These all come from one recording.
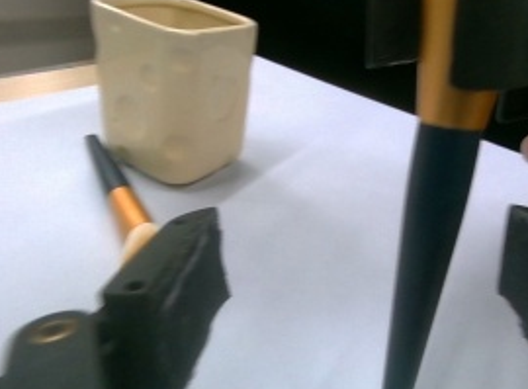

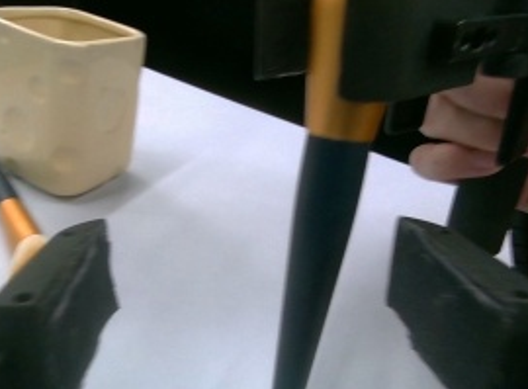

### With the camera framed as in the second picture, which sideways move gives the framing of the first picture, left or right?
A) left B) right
A

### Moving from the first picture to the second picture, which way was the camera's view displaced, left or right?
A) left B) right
B

